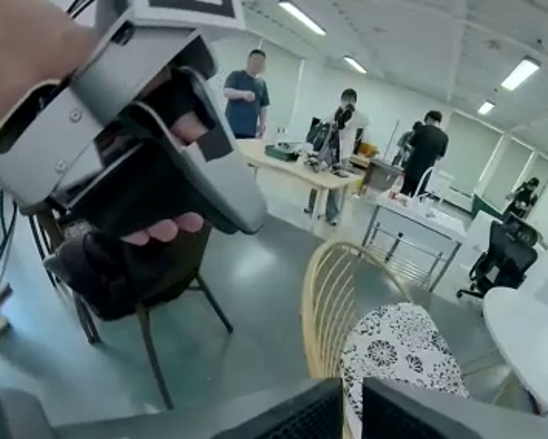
What's the camera's distance to point <537, 93>? Use m.

Point <537, 93> sits 2.03m from the camera.

what depth is point <456, 71> at
Use m.

The range from the camera to point <456, 71> is 3.16m.

Which of point <264, 183> and point <406, 306> is at the front, depth-wise?

Out of point <264, 183> and point <406, 306>, closest to the camera is point <406, 306>.

